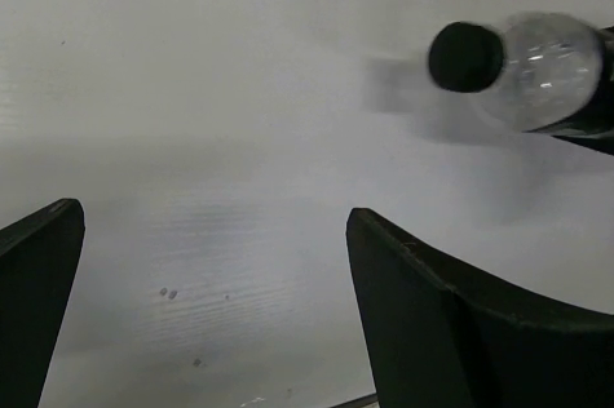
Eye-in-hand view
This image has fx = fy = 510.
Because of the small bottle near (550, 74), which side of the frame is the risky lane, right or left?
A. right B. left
A
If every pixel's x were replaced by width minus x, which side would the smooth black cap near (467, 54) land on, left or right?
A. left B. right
A
